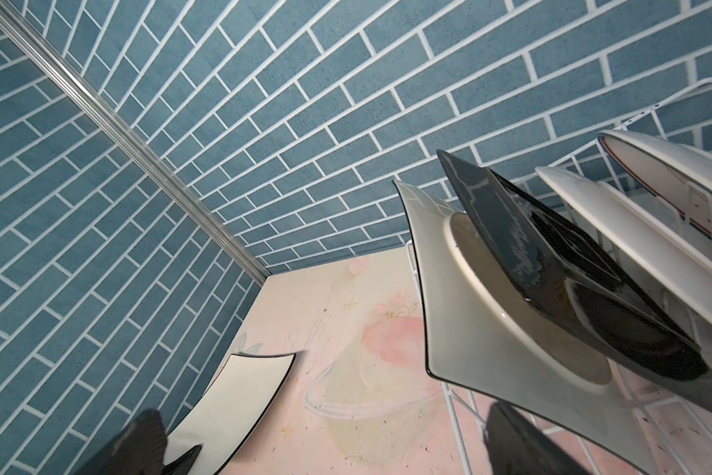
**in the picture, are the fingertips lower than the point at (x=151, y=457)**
No.

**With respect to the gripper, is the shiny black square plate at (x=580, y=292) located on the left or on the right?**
Right, as far as I can tell.

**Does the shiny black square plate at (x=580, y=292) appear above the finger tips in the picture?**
Yes.

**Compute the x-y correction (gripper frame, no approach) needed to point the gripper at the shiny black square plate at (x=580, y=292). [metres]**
It's 0.164 metres right and 0.036 metres down.

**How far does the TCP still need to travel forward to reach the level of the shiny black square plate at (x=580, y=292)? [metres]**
Approx. 0.106 metres.

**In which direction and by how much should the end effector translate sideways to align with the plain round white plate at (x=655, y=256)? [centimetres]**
21.5 centimetres right.

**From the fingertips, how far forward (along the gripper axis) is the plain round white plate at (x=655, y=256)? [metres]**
0.118 metres ahead.

